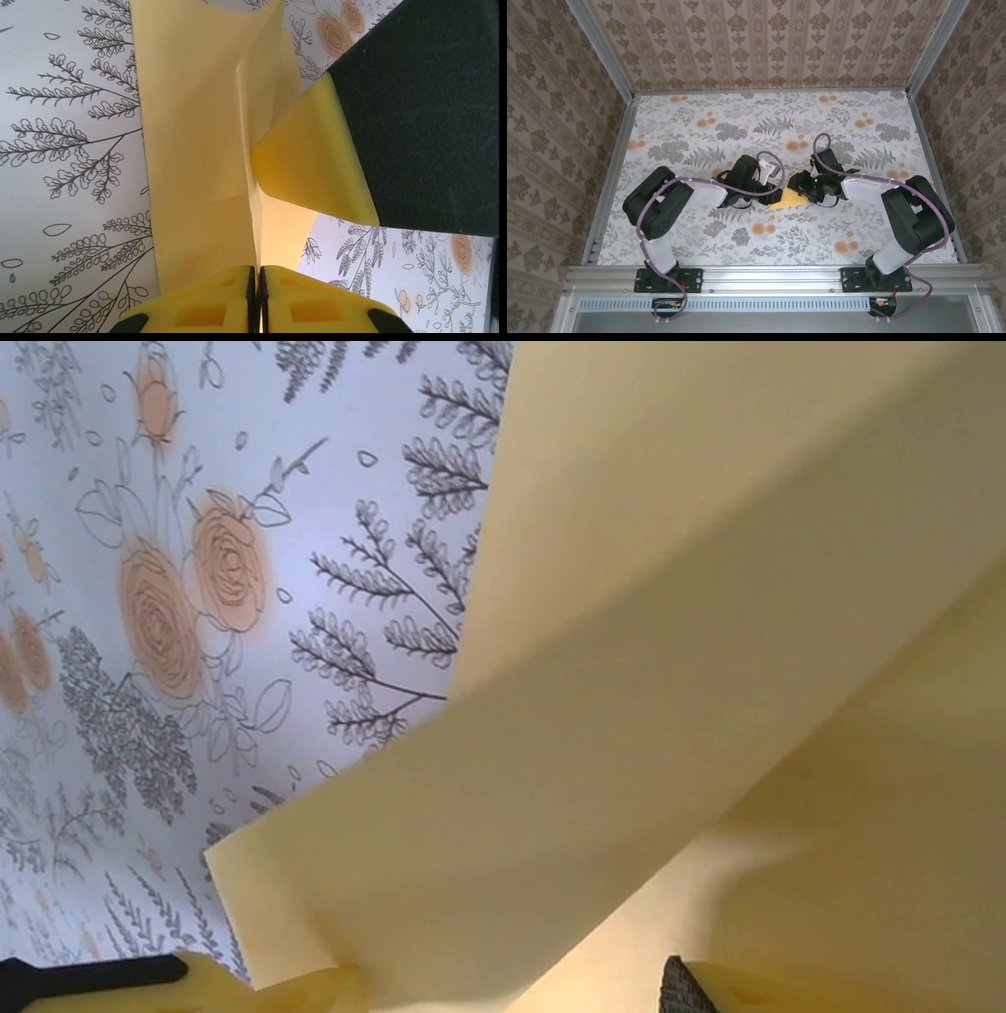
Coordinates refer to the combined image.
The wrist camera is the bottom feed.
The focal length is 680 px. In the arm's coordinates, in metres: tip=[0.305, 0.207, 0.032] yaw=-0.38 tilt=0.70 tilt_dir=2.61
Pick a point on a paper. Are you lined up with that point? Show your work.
Paper: at (732, 581)
Where the gripper would land if lowered vertically: (549, 969)
Error right in the image ≈ 0.018 m
Error up in the image ≈ 0.056 m
Image right, in the arm's axes = (cos(yaw), sin(yaw)) = (cos(-0.38), sin(-0.38)) = (0.929, -0.371)
Image up, in the arm's axes = (-sin(yaw), cos(yaw)) = (0.371, 0.929)
Move = error right * image right + error up * image up = 0.018 * (0.929, -0.371) + 0.056 * (0.371, 0.929) = (0.037, 0.045) m
Goal = tip + move = (0.305, 0.207) + (0.037, 0.045) = (0.342, 0.252) m
Distance to move = sqrt(0.037^2 + 0.045^2) = 0.058 m
Lined up (within 0.02 m)? 0.058 >= 0.02, so no
